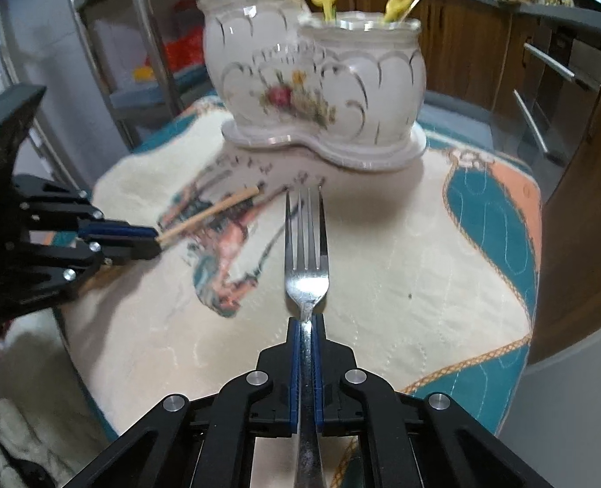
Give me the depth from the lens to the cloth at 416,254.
Depth: 15.5 cm.
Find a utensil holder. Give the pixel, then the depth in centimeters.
319,79, 14.4 cm
